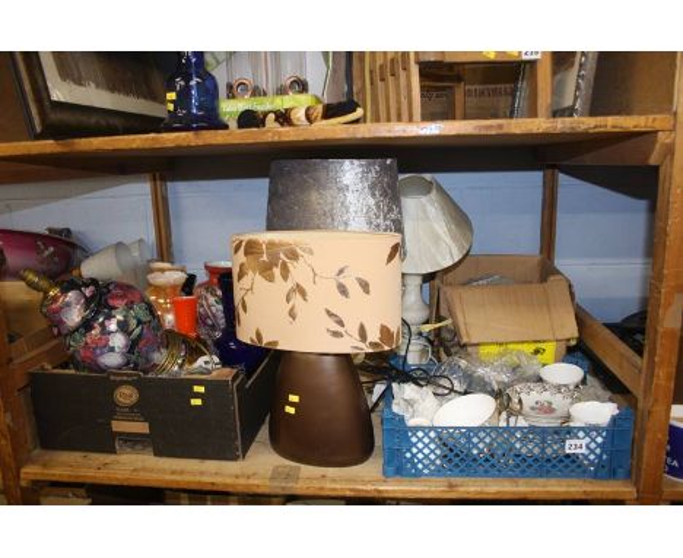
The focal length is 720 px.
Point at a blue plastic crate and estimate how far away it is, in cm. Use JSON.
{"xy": [505, 449], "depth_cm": 125.0}
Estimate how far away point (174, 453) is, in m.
1.32
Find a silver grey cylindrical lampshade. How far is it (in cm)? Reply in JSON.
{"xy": [334, 195], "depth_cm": 140.0}
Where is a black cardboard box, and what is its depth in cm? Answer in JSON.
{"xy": [153, 411], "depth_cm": 130.8}
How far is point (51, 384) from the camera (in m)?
1.33
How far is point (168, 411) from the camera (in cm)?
130.4
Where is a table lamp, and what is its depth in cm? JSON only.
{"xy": [320, 330], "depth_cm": 116.9}
